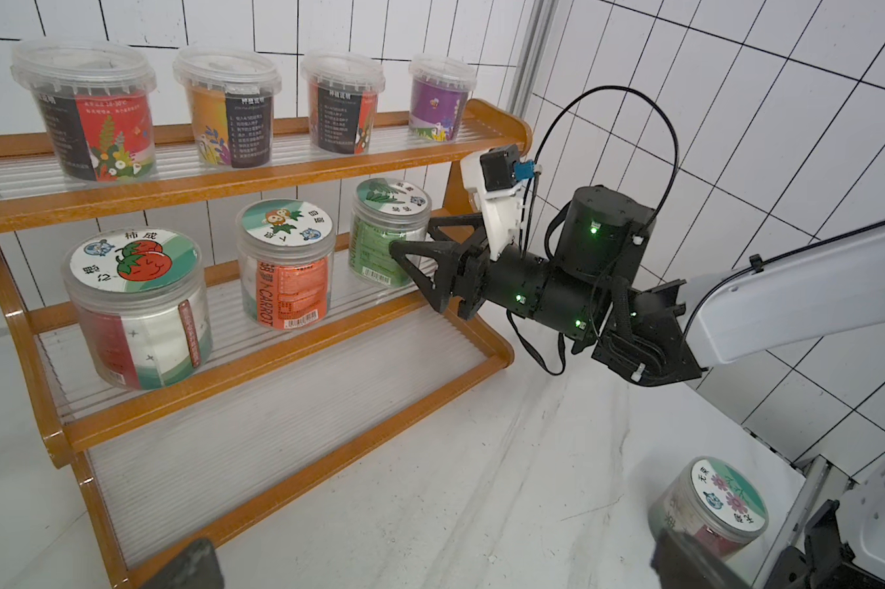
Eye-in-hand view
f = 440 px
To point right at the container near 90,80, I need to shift 0.189 m left and 0.080 m up.
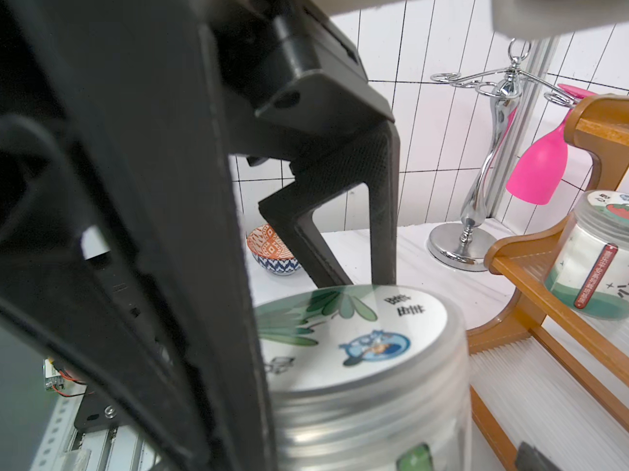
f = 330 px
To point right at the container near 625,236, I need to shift 0.217 m right and 0.001 m up.
